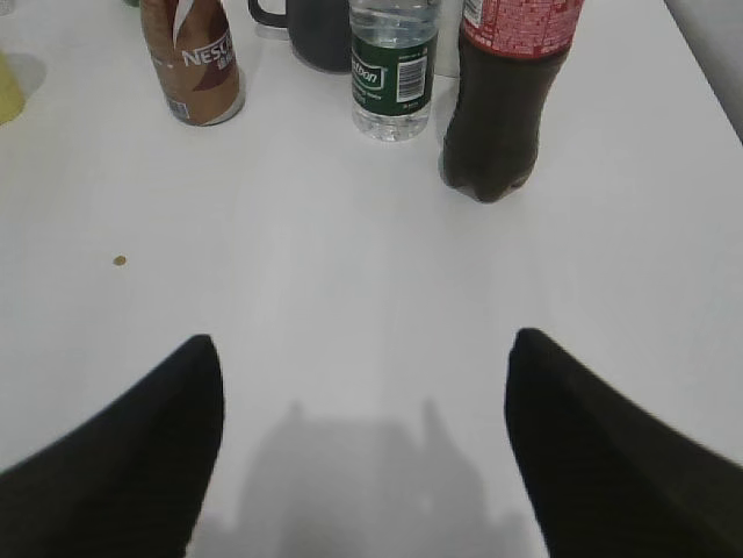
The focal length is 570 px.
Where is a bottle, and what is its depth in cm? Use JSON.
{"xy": [392, 41], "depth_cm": 34.2}
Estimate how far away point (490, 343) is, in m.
0.305
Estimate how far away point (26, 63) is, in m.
0.468
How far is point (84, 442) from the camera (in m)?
0.080
